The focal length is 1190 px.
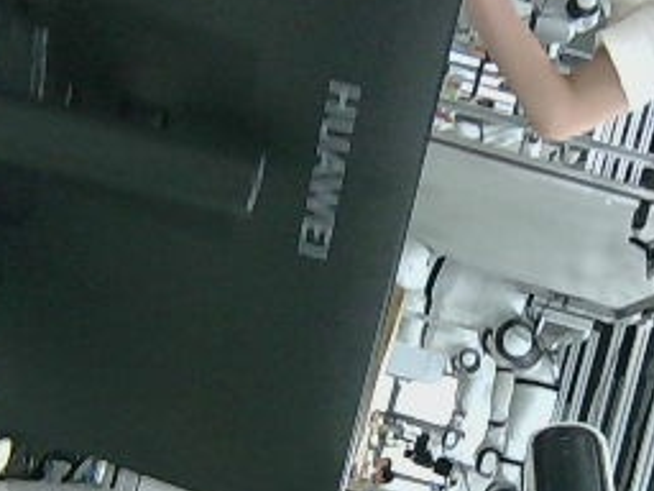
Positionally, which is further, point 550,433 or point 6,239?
point 6,239

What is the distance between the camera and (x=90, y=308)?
2.582 ft

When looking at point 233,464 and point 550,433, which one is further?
point 233,464

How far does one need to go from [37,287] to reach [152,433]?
12.0cm

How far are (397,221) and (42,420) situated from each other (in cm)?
30.8

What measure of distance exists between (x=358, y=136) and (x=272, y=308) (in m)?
0.125

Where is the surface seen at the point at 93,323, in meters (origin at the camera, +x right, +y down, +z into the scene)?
(-0.149, 0.051, 0.791)

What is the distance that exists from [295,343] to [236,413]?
7.1 cm

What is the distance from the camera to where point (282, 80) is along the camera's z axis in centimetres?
68.5

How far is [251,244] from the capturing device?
0.726 metres

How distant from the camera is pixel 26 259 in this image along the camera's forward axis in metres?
0.790

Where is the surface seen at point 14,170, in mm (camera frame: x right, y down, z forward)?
(-188, -44, 766)

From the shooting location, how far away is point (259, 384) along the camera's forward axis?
2.506ft

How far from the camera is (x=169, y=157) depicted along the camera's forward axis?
645 mm

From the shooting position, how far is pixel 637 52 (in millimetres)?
1581

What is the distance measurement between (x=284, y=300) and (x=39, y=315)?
0.575ft

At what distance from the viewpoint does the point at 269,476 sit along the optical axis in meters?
0.790

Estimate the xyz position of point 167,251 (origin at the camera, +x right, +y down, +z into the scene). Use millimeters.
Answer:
(-96, 5, 749)

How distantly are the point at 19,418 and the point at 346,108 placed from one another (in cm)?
34.2

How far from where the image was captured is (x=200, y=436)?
797 millimetres
